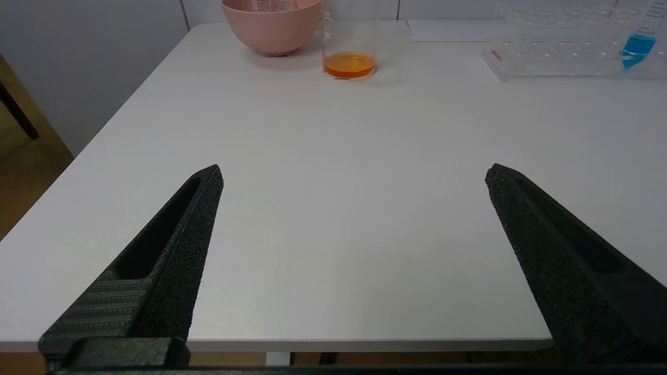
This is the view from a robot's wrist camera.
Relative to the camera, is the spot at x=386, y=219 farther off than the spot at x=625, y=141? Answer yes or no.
no

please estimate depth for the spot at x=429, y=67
In this image, the depth of the spot at x=429, y=67 is roughly 46.3 cm.

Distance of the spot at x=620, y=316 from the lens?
Relative to the camera, the spot at x=620, y=316 sits at a depth of 6.4 cm.

